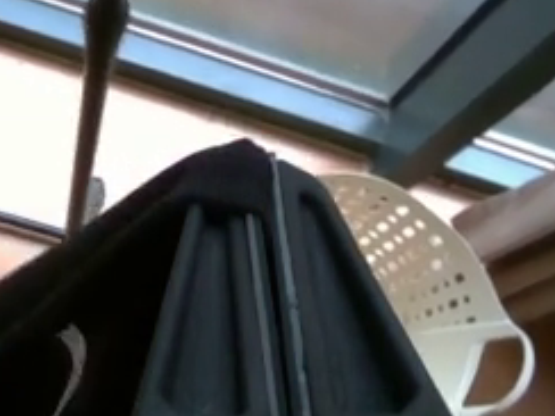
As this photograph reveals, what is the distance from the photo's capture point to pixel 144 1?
137.6cm

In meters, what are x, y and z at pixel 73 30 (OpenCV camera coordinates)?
(-0.388, -0.338, 1.368)

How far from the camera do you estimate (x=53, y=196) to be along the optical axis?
1298 millimetres

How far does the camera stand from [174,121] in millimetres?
1417

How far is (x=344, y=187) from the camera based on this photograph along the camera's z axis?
1139 millimetres

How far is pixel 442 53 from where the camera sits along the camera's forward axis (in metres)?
1.31

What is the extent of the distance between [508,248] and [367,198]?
26.1 cm

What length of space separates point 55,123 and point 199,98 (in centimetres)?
28.3

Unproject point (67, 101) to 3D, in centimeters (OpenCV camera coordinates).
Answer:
(-40.2, -20.3, 136.9)

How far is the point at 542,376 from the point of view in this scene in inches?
57.94

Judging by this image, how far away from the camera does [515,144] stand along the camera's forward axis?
1486 millimetres

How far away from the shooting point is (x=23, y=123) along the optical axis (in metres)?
1.33

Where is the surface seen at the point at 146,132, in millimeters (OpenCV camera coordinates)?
(-252, -143, 1392)

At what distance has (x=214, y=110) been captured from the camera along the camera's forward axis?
1447 millimetres
